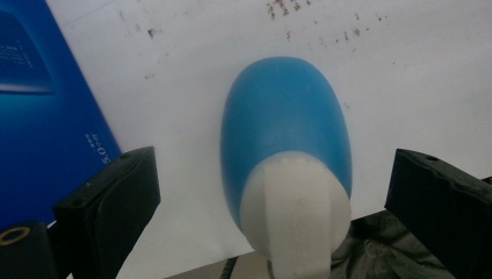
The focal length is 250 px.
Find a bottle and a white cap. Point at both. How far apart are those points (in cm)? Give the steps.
Bottle: pixel (286, 162), depth ≈ 7.3 cm
White cap: pixel (294, 213), depth ≈ 6.5 cm
Gap in the image plane ≈ 1.2 cm
Depth gap = 7.3 - 6.5 = 0.8 cm
Distance = √(gap in the image plane² + depth gap²) = √(1.2² + 0.8²) = 1.4 cm
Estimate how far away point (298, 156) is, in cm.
7.7
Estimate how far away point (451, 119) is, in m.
0.247
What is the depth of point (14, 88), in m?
0.179
